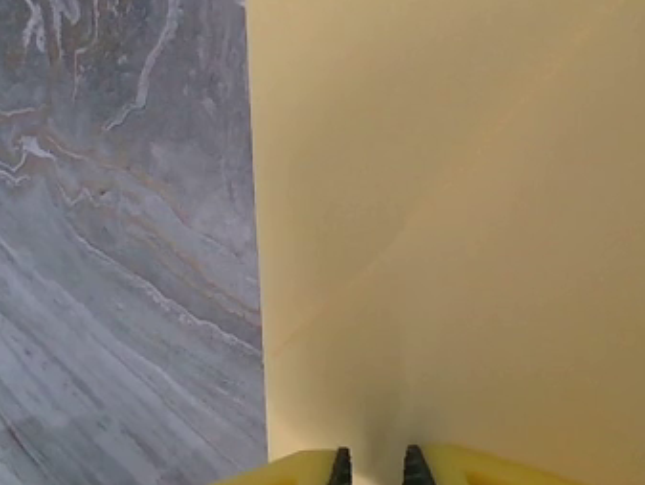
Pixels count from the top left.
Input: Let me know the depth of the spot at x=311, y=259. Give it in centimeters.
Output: Close to 9.6 cm.
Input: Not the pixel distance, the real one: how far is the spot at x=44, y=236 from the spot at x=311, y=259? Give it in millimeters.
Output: Around 73 mm, point to point.
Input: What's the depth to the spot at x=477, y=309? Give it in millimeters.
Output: The camera is 80 mm from the spot at x=477, y=309.
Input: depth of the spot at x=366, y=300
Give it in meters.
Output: The camera is 0.091 m from the spot at x=366, y=300.
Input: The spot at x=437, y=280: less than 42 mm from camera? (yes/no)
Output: no
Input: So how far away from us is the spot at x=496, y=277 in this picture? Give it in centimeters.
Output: Approximately 7.7 cm.
